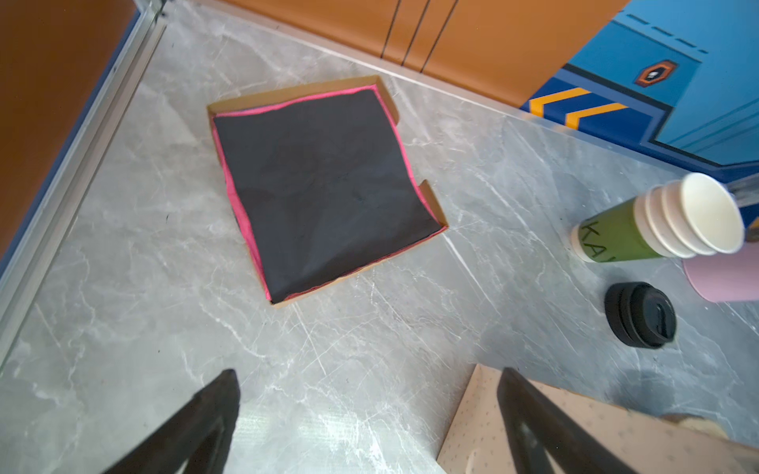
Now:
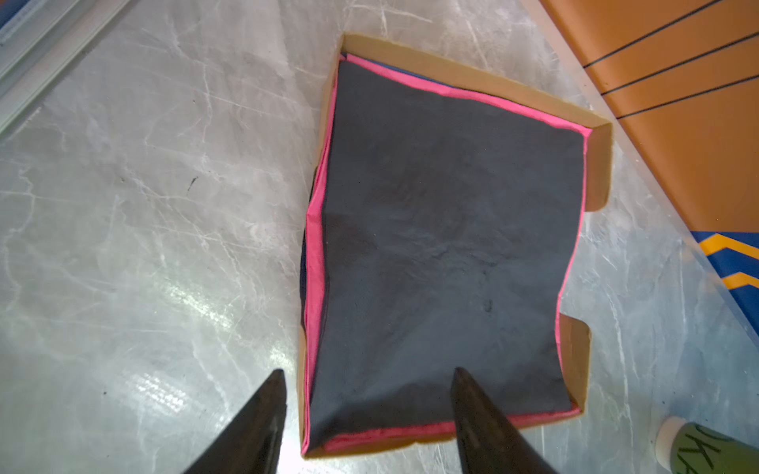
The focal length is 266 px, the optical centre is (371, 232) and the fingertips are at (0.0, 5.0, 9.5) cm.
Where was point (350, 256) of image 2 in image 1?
[259, 203]
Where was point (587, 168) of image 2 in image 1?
[384, 104]
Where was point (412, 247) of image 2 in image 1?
[295, 186]
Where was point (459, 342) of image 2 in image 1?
[352, 224]
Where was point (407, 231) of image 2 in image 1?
[287, 180]
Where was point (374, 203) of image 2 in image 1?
[263, 175]
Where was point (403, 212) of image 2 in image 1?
[281, 172]
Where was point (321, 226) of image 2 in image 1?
[237, 196]
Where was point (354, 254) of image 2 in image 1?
[261, 201]
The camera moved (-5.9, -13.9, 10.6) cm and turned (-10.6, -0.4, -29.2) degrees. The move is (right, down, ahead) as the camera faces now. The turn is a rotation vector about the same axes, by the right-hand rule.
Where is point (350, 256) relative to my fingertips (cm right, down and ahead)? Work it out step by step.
Match in image 1: (259, 203)
Lens distortion: small
Without the rotation = (259, 203) rotated by (10.6, 0.4, 29.2) degrees = (297, 99)
Shift in y = 99 - 256 = -157 px
Pixels from centre = 99 - 232 = -133 px
Depth = (focal length * move down - pixels from centre * move ahead) / shift = (266 * (-13.9) - (-133) * 10.6) / (-157) = (-3697.4 - (-1409.8)) / (-157) = -2287.6 / (-157) = 14.6 cm
Right of the camera = (x - centre x) * depth / focal length = (350 - 371) * 14.6 / 266 = -1.2 cm
Down from the camera = (y - centre y) * depth / focal length = (256 - 232) * 14.6 / 266 = 1.3 cm
Offset = (right, down, depth) - fingertips = (-1.2, 1.3, 14.6) - (0.0, 5.0, 9.5) = (-1.2, -3.7, 5.1) cm
Between the fingers? no
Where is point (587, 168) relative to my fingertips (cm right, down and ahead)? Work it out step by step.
Match in image 1: (384, 104)
Lens distortion: small
Without the rotation = (384, 104) rotated by (10.6, 0.4, 29.2) degrees = (468, 66)
Shift in x = 468 - 587 = -119 px
Pixels from centre = 468 - 371 = 97 px
Depth = (focal length * move right - pixels from centre * move ahead) / shift = (266 * (-5.9) - 97 * 10.6) / (-119) = (-1569.4 - 1028.2) / (-119) = -2597.6 / (-119) = 21.8 cm
Right of the camera ~ 17.7 cm
Down from the camera ~ -5.0 cm
Offset = (right, down, depth) - fingertips = (17.7, -5.0, 21.8) - (0.0, 5.0, 9.5) = (17.7, -10.0, 12.3) cm
Between the fingers? no
